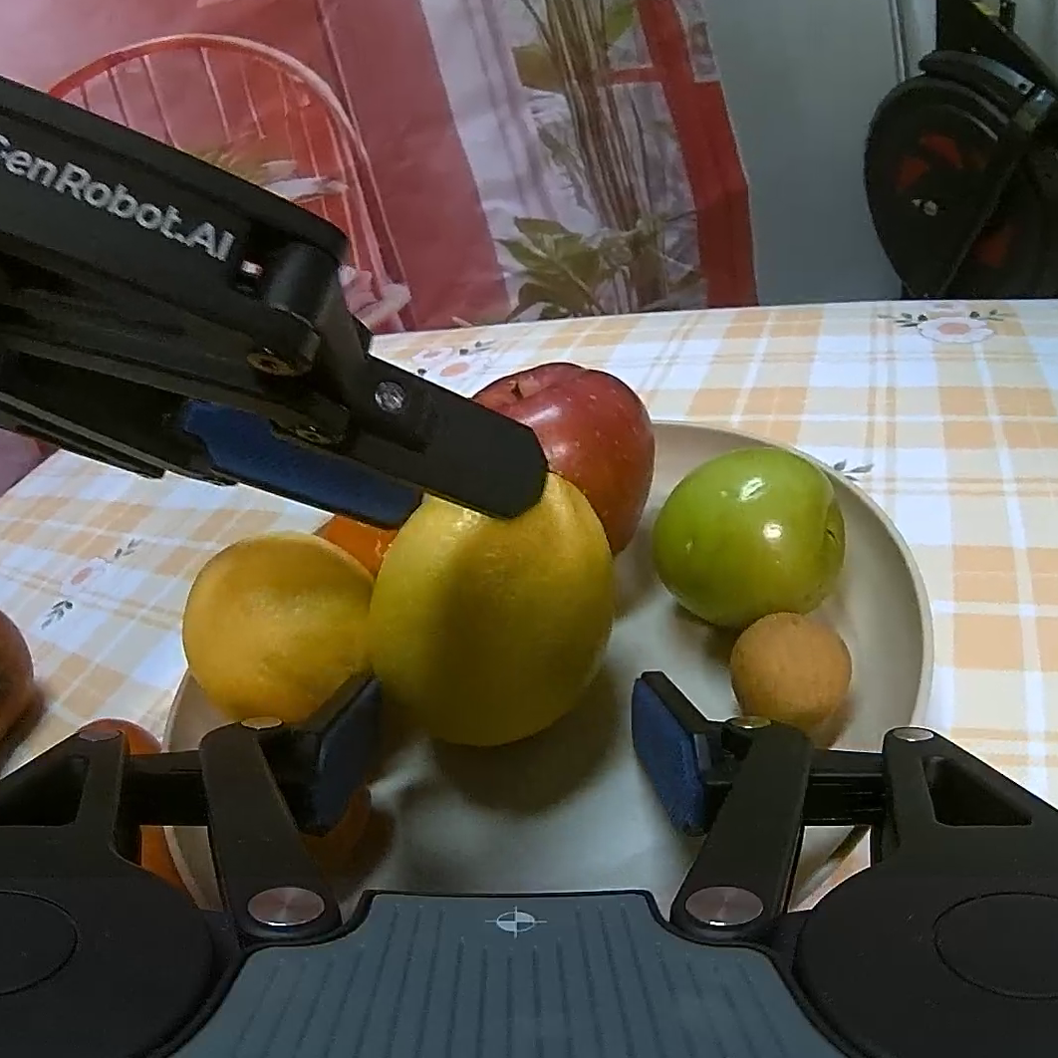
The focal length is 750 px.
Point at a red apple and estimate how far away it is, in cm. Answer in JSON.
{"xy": [592, 425], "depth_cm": 18.9}
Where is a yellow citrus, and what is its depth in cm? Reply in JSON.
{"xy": [276, 626], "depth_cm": 16.9}
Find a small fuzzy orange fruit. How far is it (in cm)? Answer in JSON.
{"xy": [791, 668], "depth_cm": 14.5}
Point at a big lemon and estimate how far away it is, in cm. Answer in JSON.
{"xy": [492, 615], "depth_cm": 12.9}
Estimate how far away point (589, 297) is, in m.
0.872
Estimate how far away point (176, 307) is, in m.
0.075
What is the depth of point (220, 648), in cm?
17.3
